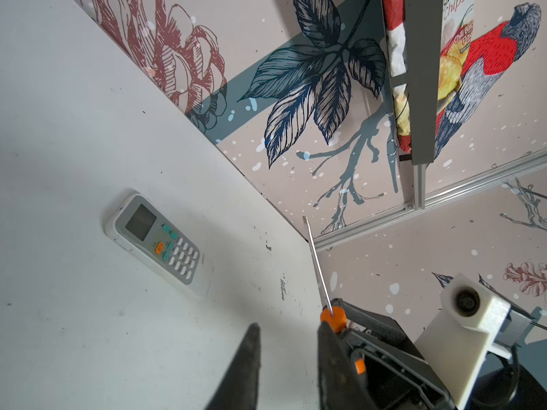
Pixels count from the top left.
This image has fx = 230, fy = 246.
Q1. How far back from the lens is pixel (148,192)? Round it. Tell me briefly.
A1. The camera sees pixel (148,192) at a depth of 0.29 meters.

Q2. Which of these is closer to the viewer: pixel (18,366) or pixel (84,275)? Answer in a sentence.
A2. Checking pixel (18,366) against pixel (84,275), the one with less depth is pixel (18,366).

Q3. Judge whether pixel (371,394) lies more than 0.09 meters away from the camera.
A3. yes

Q4. Need depth of pixel (334,187) from the camera. Round it. Tell me briefly.
A4. Pixel (334,187) lies at roughly 0.71 meters from the camera.

Q5. Pixel (445,221) or pixel (287,260), which one's closer? Answer in a sentence.
A5. Looking at pixel (287,260) and pixel (445,221), what sits nearer the lens is pixel (287,260).

